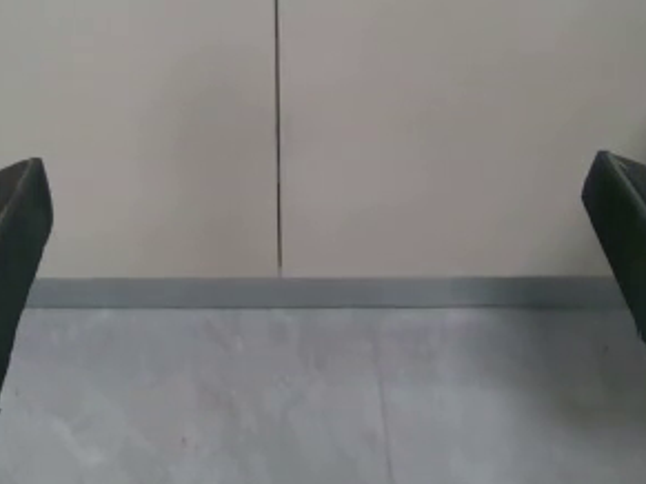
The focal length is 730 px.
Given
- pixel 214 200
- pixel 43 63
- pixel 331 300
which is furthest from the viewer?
pixel 331 300

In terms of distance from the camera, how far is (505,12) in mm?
674

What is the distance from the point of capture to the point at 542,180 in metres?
0.818

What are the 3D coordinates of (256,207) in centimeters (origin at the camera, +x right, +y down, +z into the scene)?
(-7.9, -4.0, 82.3)

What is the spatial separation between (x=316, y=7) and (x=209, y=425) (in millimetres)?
502

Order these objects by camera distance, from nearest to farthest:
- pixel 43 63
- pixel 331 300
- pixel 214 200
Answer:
pixel 43 63, pixel 214 200, pixel 331 300

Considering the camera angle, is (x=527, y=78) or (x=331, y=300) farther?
(x=331, y=300)

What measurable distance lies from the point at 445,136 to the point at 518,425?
1.205ft

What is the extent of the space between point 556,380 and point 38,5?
2.448ft

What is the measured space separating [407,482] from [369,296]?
0.268m

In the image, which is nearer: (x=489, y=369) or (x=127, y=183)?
(x=127, y=183)

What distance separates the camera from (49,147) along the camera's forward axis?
73.6 cm

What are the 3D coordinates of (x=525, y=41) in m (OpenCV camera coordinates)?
(0.191, -0.192, 0.696)

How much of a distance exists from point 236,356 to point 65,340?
0.231 meters

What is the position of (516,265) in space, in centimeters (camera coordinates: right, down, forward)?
(23.5, 2.8, 91.2)

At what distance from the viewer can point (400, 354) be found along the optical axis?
3.168 ft

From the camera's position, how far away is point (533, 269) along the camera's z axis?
0.917 meters

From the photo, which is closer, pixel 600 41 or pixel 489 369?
pixel 600 41

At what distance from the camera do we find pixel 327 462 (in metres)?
0.841

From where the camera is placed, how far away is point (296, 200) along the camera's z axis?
32.33 inches

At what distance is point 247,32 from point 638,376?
0.659m

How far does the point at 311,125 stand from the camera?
751 mm

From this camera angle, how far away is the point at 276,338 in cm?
97.5
